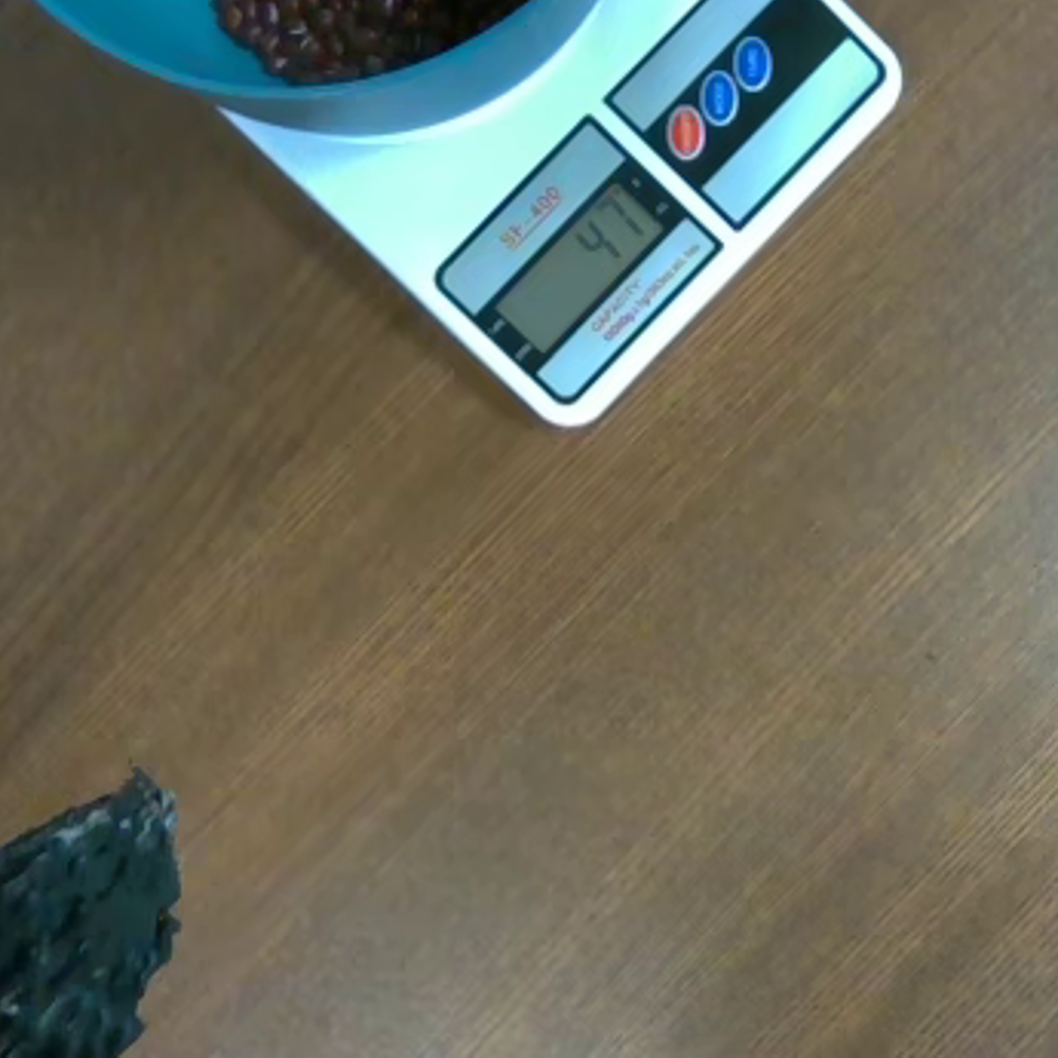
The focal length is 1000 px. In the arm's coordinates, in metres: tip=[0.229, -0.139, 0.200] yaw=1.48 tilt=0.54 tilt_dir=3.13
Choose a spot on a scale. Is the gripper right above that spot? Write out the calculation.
Scale: at (571, 213)
Spot straight below the gripper: (679, 678)
Gap right in the picture ≈ -0.033 m
Gap up in the picture ≈ 0.138 m
Picture right, in the arm's axes = (cos(yaw), sin(yaw)) = (cos(1.48), sin(1.48)) = (0.091, 0.996)
Picture up, in the arm's axes = (-sin(yaw), cos(yaw)) = (-0.996, 0.091)
Move = gap right · picture right + gap up · picture up = -0.033 · (0.091, 0.996) + 0.138 · (-0.996, 0.091) = (-0.140, -0.020) m
Goal = tip + move = (0.229, -0.139) + (-0.140, -0.020) = (0.089, -0.159) m
Length of the move = √((-0.140)² + (-0.020)²) = 0.141 m
Lined up (within 0.02 m)? 0.141 ≥ 0.02, so no
